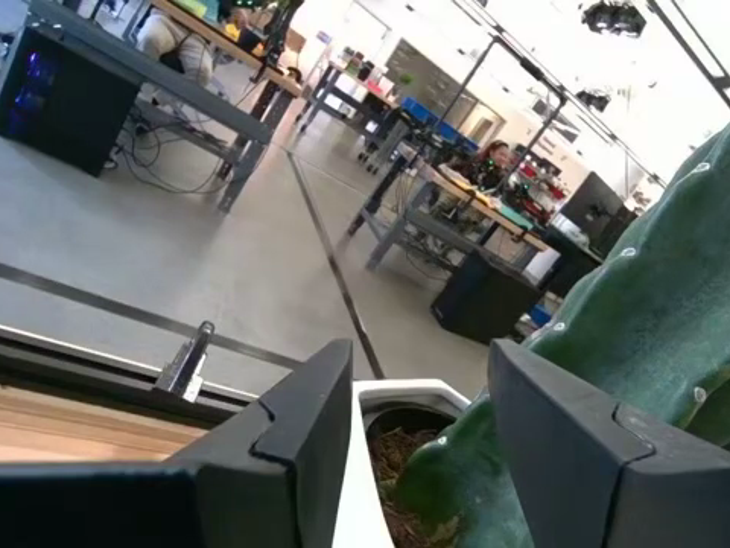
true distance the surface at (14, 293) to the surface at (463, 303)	2.5 m
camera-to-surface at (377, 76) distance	4.0 m
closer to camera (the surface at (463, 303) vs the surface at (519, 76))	The surface at (463, 303)
